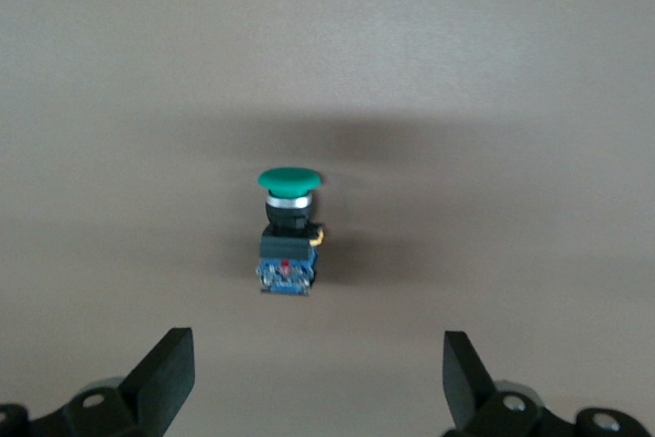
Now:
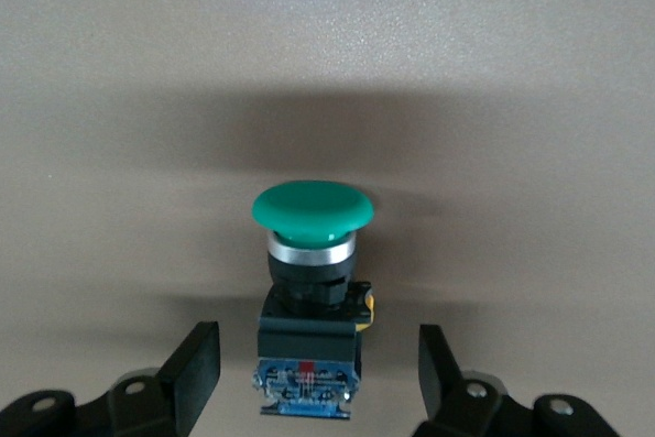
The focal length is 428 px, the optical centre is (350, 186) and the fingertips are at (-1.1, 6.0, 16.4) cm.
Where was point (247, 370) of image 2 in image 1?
[252, 271]
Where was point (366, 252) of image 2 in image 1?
[321, 206]
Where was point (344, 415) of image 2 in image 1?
[305, 293]
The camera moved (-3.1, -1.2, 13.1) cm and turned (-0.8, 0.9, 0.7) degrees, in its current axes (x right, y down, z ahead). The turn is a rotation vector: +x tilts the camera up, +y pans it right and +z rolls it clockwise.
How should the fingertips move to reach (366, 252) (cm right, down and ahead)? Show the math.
Match in image 1: (321, 206)
Lens distortion: small
Without the rotation = (321, 206) rotated by (0.8, -0.9, -0.7) degrees = (314, 200)
Shift in x = 314 - 366 = -52 px
Pixels from centre = 314 - 350 = -36 px
Depth = (focal length * move right - pixels from centre * move ahead) / shift = (428 * (-3.1) - (-36) * 13.1) / (-52) = (-1326.8 - (-471.6)) / (-52) = -855.2 / (-52) = 16.4 cm
Right of the camera = (x - centre x) * depth / focal length = (366 - 350) * 16.4 / 428 = 0.6 cm
Down from the camera = (y - centre y) * depth / focal length = (252 - 186) * 16.4 / 428 = 2.5 cm
Offset = (right, down, depth) - fingertips = (0.6, 2.5, 16.4) - (-1.1, 6.0, 16.4) = (1.7, -3.5, 0.0) cm
Would the fingertips close on that exact spot? no
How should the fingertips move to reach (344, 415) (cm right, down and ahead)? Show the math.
Match in image 1: (305, 293)
Lens distortion: small
Without the rotation = (305, 293) rotated by (0.8, -0.9, -0.7) degrees = (300, 287)
Shift in y = 287 - 415 = -128 px
Pixels from centre = 287 - 186 = 101 px
Depth = (focal length * move down - pixels from centre * move ahead) / shift = (428 * (-1.2) - 101 * 13.1) / (-128) = (-513.6 - 1323.1) / (-128) = -1836.7 / (-128) = 14.3 cm
Right of the camera = (x - centre x) * depth / focal length = (344 - 350) * 14.3 / 428 = -0.2 cm
Down from the camera = (y - centre y) * depth / focal length = (415 - 186) * 14.3 / 428 = 7.7 cm
Offset = (right, down, depth) - fingertips = (-0.2, 7.7, 14.3) - (-1.1, 6.0, 16.4) = (0.9, 1.7, -2.1) cm
Would the fingertips close on that exact spot? maybe
